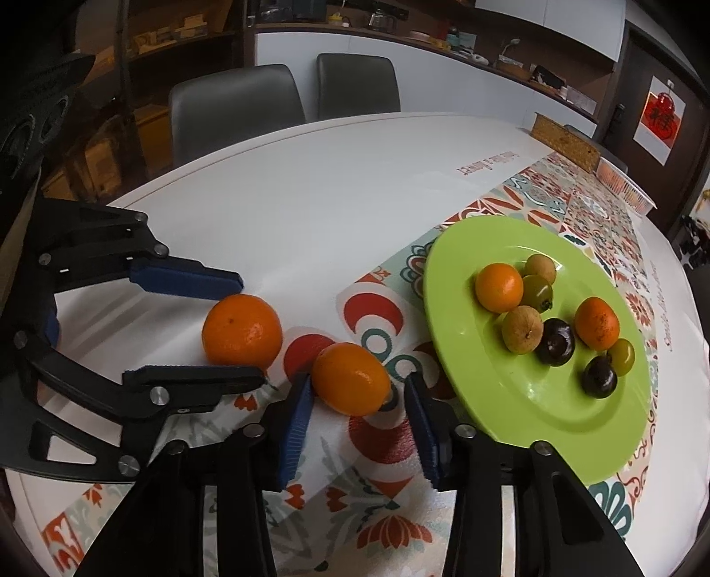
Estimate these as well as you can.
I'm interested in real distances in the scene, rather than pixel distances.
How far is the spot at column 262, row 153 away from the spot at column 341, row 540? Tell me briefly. Around 37.6 cm, point to point.
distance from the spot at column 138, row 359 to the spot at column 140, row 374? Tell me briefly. Best guess: 7.6 cm.
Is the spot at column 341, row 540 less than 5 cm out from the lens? no
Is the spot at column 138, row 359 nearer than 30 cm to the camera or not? yes
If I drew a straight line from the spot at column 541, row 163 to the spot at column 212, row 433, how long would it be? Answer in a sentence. It comes to 69.0 cm.
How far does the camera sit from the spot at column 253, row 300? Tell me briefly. Around 11.8 cm.
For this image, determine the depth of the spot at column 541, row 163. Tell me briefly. About 44.4 cm.
